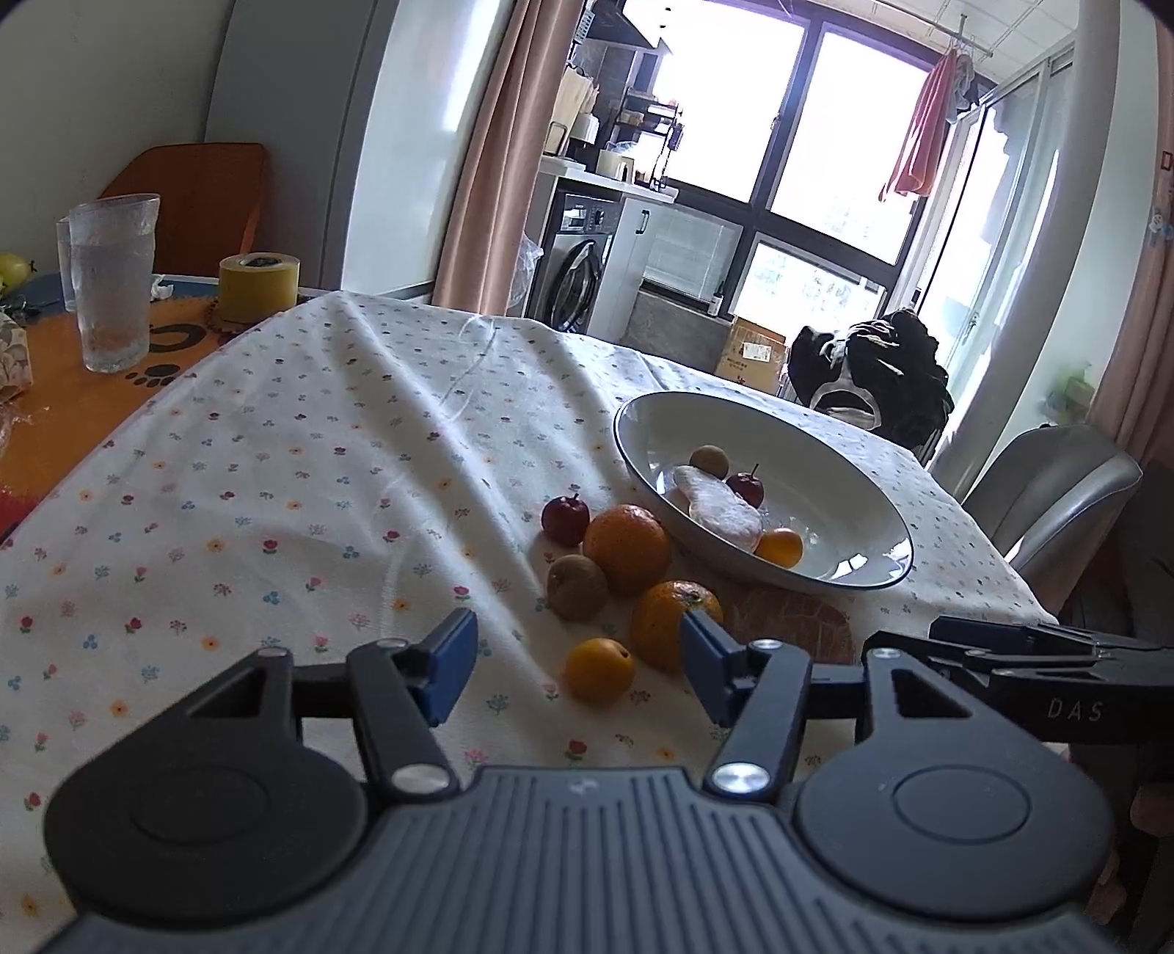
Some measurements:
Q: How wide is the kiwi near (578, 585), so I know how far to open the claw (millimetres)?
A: 26mm.
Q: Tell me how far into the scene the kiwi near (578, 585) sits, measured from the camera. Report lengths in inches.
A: 8.9in.
